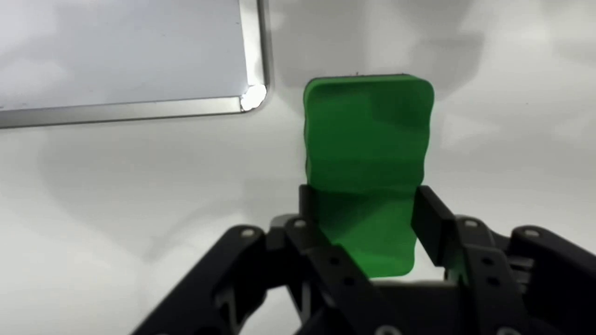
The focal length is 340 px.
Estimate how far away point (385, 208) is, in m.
0.17
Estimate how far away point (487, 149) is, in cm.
26.3
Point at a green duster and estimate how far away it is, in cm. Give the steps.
Pixel: (368, 135)
Edges: (307, 177), (424, 175)
Apparent span = sqrt((424 - 307)**2 + (177 - 175)**2) = 117 px
Physical span ~ 5.6 cm
Distance from the camera = focal length * physical span / apparent span = 340 * 5.6 / 117 = 16.3 cm
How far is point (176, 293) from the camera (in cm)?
9.0
